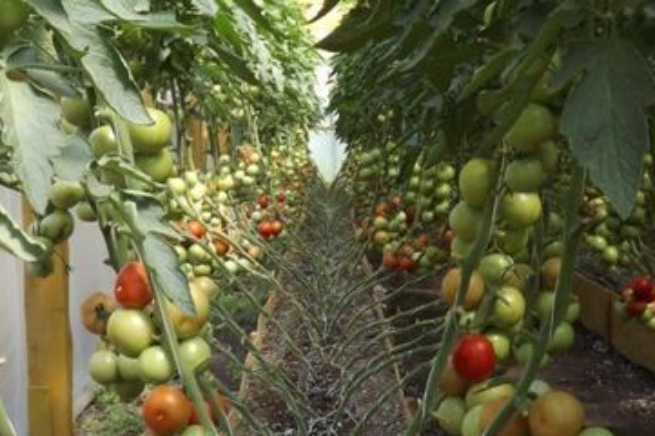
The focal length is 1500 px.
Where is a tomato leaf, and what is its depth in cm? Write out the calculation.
Location: (612, 120)
Opposite edges: (614, 39), (617, 211)
Apparent size = √((617 - 614)² + (211 - 39)²) = 172 px
True size ≈ 14.4 cm
Distance from the camera = focal length × true size / apparent size = 1500 × 14.4 / 172 = 125.6 cm
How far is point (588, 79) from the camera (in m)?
1.27
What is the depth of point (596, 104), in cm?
125.6
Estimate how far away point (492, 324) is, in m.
1.97
